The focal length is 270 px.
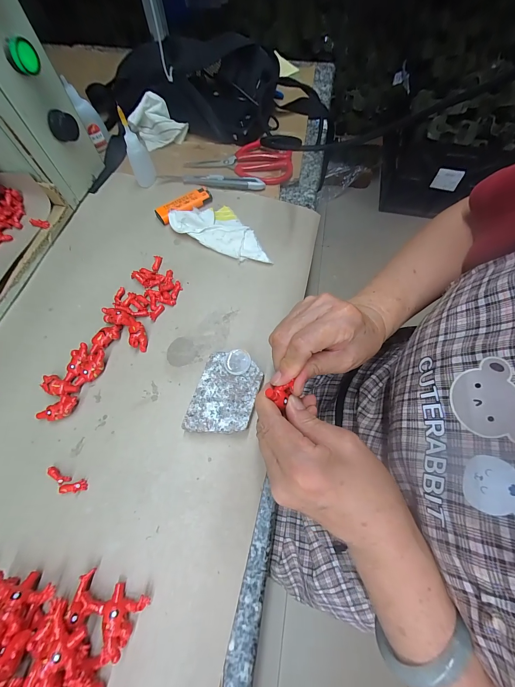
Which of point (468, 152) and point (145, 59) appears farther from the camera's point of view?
point (468, 152)

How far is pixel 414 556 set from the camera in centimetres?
17.0

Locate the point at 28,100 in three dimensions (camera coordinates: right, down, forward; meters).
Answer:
(-0.260, -0.275, 0.309)

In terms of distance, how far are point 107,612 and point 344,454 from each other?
0.218m

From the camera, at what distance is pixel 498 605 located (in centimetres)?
13.7

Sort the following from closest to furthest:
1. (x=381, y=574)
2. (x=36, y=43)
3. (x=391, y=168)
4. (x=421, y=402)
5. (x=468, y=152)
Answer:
(x=381, y=574), (x=421, y=402), (x=36, y=43), (x=468, y=152), (x=391, y=168)

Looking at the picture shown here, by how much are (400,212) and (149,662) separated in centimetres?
180.1

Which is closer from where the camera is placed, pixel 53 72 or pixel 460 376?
pixel 460 376

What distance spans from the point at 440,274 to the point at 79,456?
1.362 ft

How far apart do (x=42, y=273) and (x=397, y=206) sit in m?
1.628

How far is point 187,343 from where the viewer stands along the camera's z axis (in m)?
0.311

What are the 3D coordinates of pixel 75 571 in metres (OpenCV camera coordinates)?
(-0.151, 0.188, 0.226)

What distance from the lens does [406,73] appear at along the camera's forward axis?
1462mm

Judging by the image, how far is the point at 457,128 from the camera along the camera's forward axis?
1129mm

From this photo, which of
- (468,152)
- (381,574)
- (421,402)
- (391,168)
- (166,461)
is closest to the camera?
(381,574)

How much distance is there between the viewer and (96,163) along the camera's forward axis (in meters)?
0.417

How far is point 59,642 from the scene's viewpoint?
0.626 feet

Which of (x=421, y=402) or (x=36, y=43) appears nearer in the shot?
(x=421, y=402)

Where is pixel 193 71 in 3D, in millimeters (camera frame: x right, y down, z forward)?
(-108, -463, 464)

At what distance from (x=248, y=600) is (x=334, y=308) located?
9.83 inches

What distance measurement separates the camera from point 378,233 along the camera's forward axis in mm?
1392

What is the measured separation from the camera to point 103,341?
0.301 metres

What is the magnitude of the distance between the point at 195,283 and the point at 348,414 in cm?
25.0
